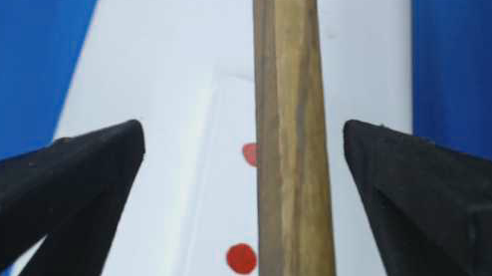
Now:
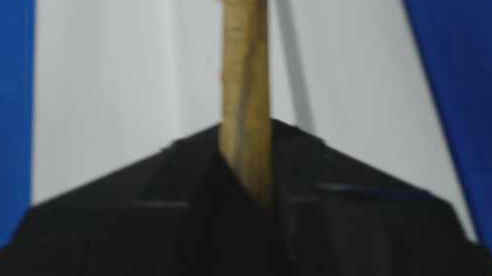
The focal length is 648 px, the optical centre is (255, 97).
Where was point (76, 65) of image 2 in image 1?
out of view
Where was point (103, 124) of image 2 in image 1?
out of view
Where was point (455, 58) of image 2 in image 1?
out of view
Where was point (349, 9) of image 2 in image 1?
out of view
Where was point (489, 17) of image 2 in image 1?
out of view
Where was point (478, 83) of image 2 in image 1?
out of view
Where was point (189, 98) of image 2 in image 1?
out of view
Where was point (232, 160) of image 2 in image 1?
moved
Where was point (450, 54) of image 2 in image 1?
out of view
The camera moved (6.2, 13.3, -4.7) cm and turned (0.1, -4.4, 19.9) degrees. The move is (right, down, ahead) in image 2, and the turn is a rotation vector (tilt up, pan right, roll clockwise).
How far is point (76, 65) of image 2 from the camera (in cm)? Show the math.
In image 1: out of view, so can't triangulate
Depth by eye ≈ 36.8 cm
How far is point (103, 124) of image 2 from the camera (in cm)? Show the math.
In image 1: out of view, so can't triangulate
Depth by eye ≈ 35.6 cm
